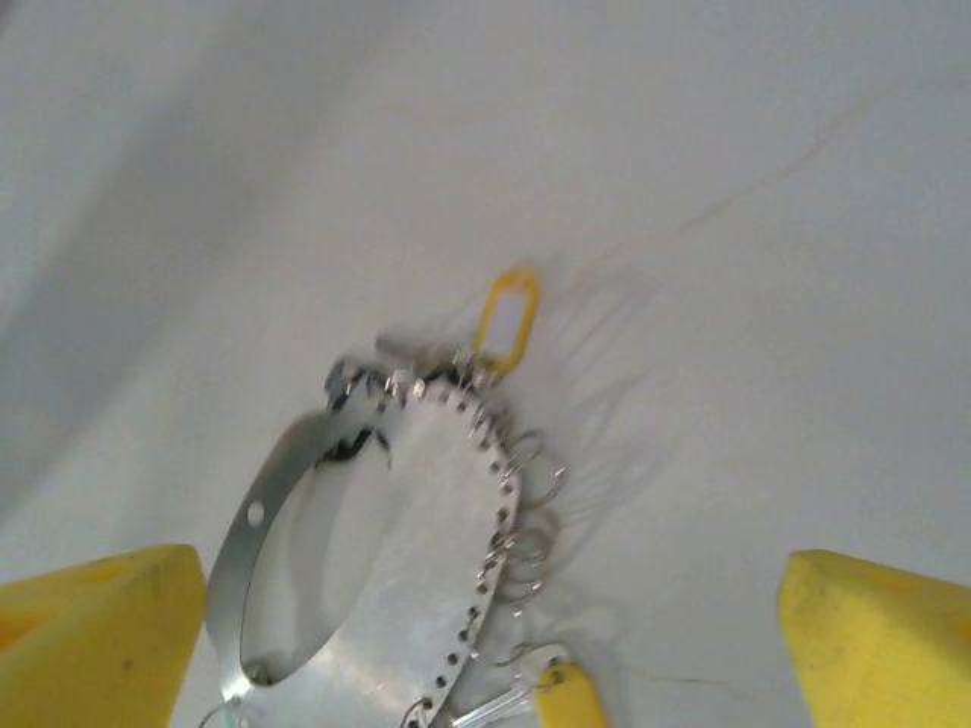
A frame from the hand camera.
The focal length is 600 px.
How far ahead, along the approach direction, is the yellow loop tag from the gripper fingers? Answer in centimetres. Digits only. 17.6
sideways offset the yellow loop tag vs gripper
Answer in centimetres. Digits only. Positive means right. 0.9
